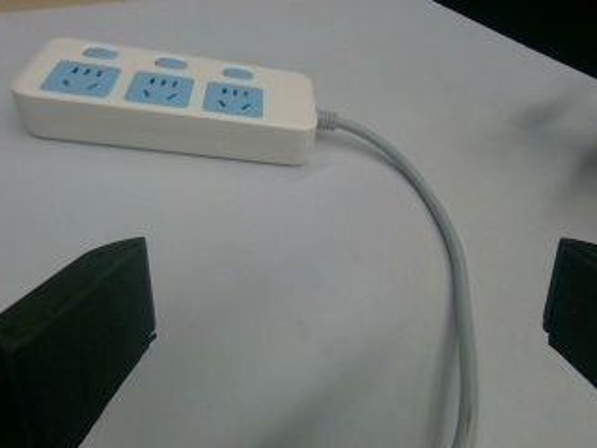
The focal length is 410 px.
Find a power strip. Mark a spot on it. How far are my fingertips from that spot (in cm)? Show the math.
Where the fingertips would meet: pixel (346, 251), depth ≈ 11.4 cm
Power strip: pixel (107, 94), depth ≈ 22.3 cm
Forward = object depth - fingertip depth = 22.3 - 11.4 = 10.9 cm
Right of the fingertips ≈ -12.3 cm
Down from the fingertips ≈ -7.9 cm
Straight-line distance = sqrt(forward^2 + right^2 + down^2) = sqrt(10.9^2 + (-12.3)^2 + (-7.9)^2) = 18.2 cm
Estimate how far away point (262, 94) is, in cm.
25.6
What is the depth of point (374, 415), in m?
0.166
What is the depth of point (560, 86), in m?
0.440
